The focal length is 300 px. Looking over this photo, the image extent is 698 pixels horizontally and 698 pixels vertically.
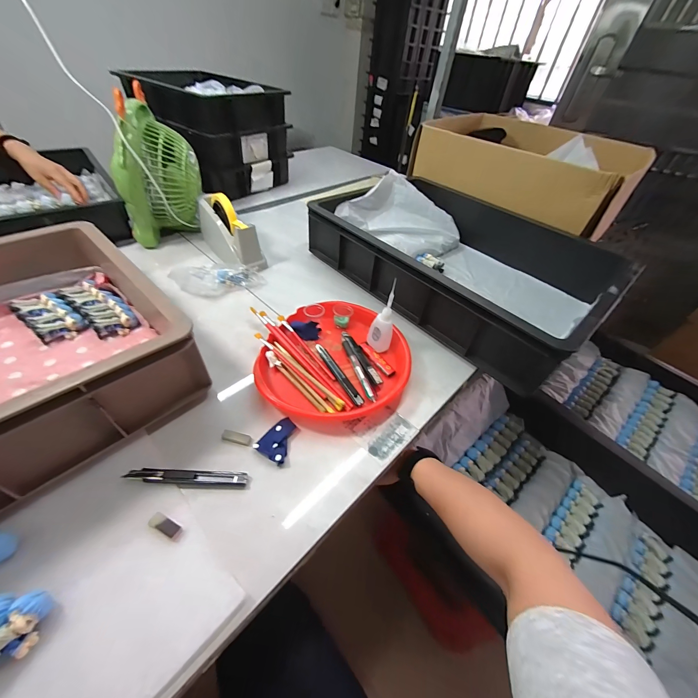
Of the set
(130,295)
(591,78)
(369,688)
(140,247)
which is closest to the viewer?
(130,295)

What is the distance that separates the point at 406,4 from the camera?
173.4cm

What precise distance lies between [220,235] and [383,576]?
1.050 metres

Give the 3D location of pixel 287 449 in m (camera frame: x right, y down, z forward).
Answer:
(-0.082, 0.134, 0.396)

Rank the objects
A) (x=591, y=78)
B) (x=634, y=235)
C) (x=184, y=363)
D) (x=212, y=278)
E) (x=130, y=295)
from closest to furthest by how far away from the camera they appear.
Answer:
1. (x=184, y=363)
2. (x=130, y=295)
3. (x=212, y=278)
4. (x=591, y=78)
5. (x=634, y=235)

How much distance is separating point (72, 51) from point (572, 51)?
2433 millimetres

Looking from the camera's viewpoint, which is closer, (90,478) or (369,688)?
(90,478)

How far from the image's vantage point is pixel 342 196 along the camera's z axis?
2.364ft

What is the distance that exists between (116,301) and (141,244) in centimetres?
24.5

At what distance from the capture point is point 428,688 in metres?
0.748

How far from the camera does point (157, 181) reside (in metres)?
0.620

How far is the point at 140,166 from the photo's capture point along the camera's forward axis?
0.590 meters

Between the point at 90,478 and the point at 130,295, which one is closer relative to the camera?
the point at 90,478

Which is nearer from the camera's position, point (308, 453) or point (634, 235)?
point (308, 453)

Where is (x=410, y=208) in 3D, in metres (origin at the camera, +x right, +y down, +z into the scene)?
(0.163, -0.371, 0.790)

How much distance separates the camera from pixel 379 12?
71.85 inches

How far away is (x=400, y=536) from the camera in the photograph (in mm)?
930

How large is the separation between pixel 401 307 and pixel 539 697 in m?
0.490

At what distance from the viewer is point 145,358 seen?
33.7 cm

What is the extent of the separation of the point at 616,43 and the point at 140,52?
1.984 meters

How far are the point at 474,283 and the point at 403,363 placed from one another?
33.7 centimetres

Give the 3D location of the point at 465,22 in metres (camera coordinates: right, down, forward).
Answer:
(0.749, -2.102, 1.921)

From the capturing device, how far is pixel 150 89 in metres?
0.826
